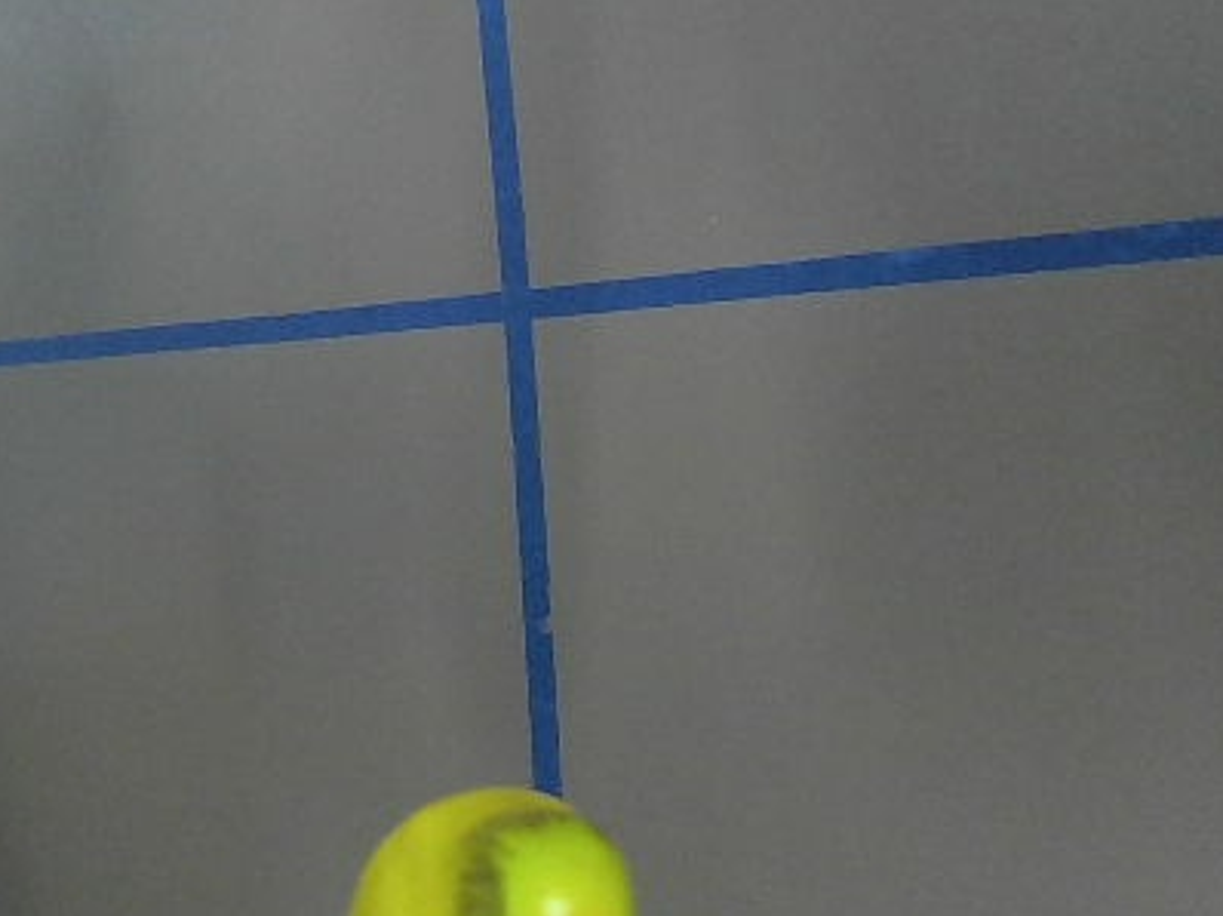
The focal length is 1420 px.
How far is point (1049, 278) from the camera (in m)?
0.390
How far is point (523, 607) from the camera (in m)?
0.464
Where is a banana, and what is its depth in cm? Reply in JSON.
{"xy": [499, 892], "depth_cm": 14.4}
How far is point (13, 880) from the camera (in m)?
0.571
